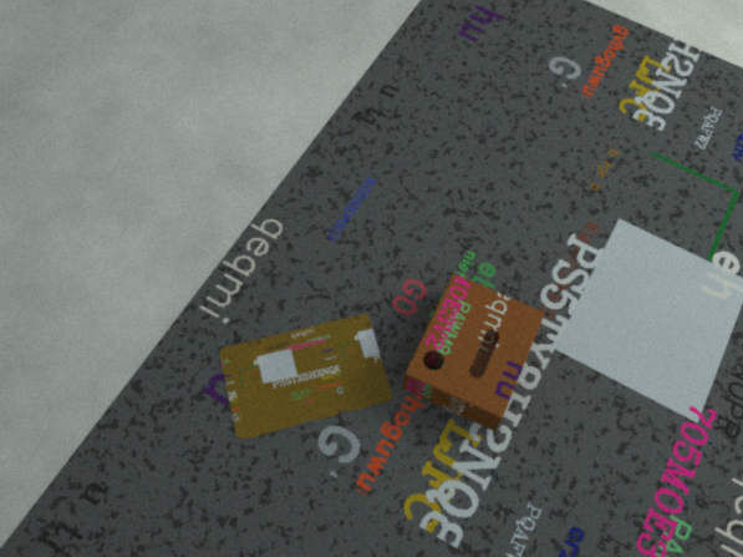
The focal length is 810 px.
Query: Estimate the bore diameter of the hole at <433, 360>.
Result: 11 millimetres
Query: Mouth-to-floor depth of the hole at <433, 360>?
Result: 22 millimetres
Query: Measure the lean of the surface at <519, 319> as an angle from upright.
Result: 90 degrees
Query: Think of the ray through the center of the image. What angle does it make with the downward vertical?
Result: 27 degrees
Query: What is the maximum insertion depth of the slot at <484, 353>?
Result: 10 millimetres
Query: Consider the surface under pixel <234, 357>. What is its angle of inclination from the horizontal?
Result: 0 degrees
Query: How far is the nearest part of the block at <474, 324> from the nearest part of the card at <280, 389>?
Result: 6 millimetres
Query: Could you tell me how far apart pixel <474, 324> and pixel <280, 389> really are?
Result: 112 millimetres
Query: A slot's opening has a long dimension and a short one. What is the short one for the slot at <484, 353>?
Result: 8 millimetres
